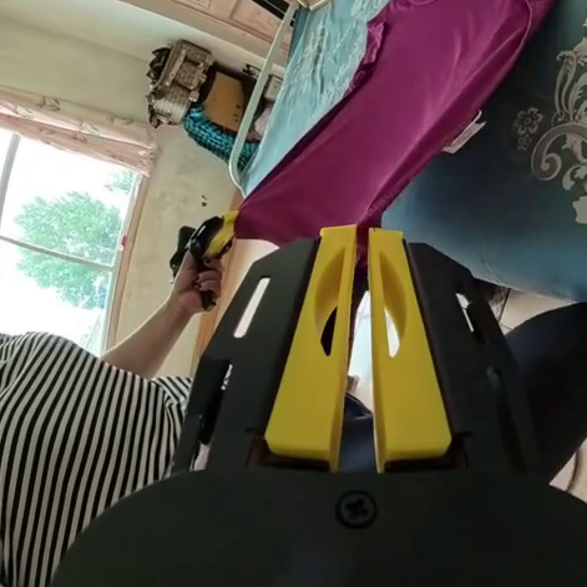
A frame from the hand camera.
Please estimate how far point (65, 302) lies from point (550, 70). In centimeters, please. 520.9 cm
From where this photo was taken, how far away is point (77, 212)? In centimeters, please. 393.0 cm
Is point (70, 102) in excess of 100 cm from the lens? yes
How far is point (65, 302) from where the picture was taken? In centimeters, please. 423.3 cm
